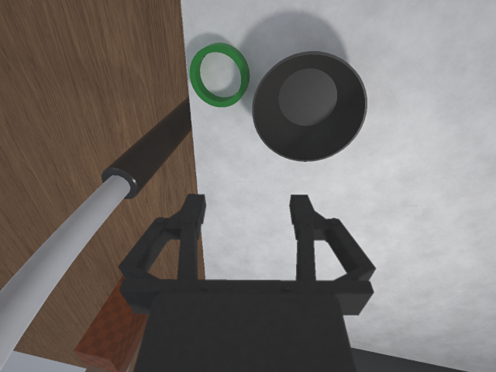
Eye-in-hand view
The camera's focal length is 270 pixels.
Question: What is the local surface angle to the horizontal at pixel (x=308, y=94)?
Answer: 0 degrees.

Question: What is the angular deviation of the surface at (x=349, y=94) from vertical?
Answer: 33 degrees.

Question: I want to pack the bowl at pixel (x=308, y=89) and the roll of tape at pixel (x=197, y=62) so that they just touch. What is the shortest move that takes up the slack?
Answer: 3 centimetres.

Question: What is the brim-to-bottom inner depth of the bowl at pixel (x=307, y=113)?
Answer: 7 centimetres.

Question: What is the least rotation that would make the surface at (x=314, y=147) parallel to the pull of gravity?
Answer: 22 degrees.

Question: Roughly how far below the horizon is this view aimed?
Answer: 53 degrees.

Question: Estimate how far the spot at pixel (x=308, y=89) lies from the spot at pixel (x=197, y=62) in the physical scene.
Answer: 18 centimetres.

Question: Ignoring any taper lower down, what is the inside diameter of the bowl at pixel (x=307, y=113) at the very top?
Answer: 16 centimetres.

